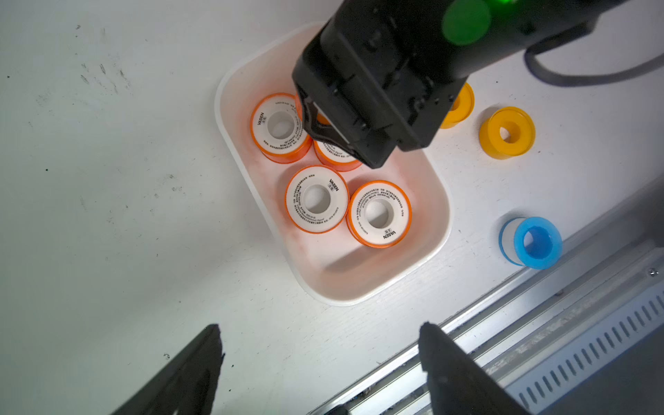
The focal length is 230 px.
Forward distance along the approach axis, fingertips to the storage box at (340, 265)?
Estimated 15 centimetres.
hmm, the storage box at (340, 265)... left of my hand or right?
Right, I think.
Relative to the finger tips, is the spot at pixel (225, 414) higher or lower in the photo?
The spot at pixel (225, 414) is lower in the photo.
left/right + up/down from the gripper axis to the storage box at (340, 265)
It's 1 centimetre to the right and 9 centimetres down.
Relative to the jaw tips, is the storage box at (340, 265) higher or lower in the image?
In the image, the storage box at (340, 265) appears higher than the jaw tips.
